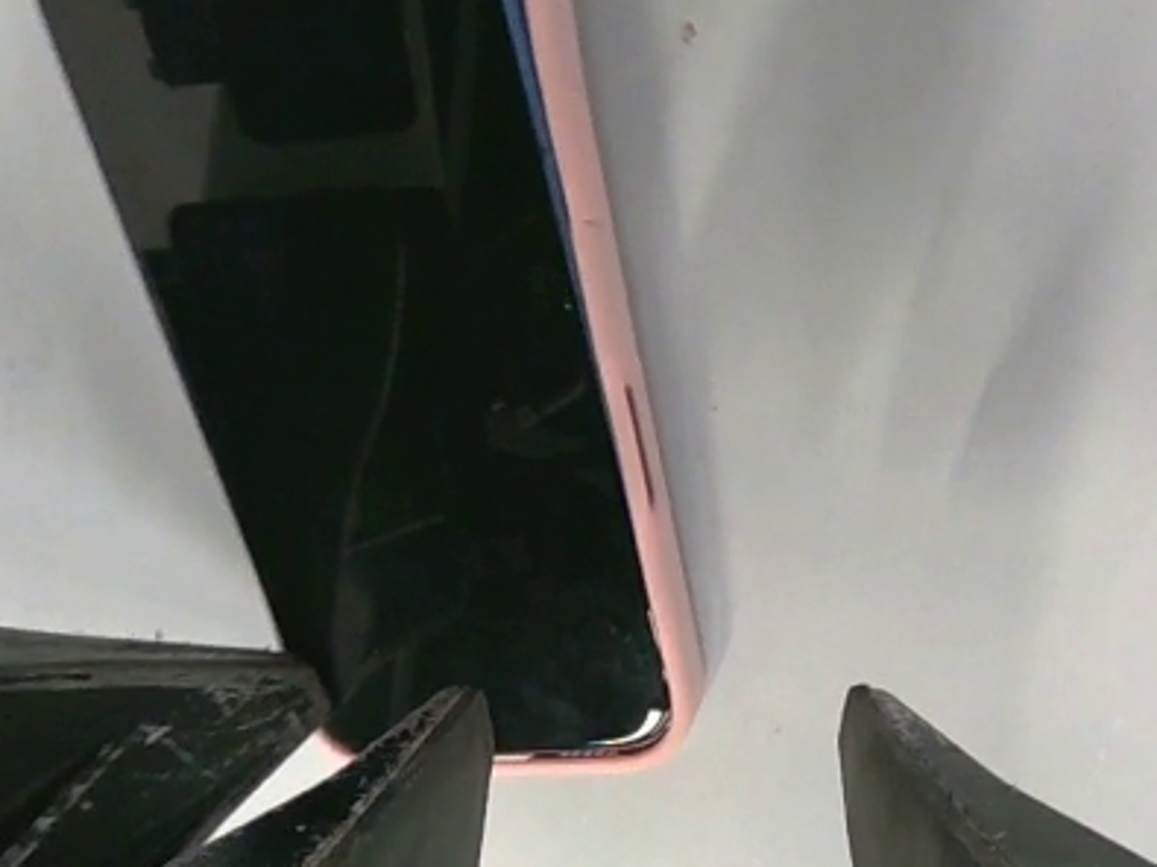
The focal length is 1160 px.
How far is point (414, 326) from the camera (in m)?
0.172
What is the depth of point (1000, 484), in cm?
16.9
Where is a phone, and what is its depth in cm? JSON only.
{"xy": [338, 103], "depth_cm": 16.3}
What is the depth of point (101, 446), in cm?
21.8
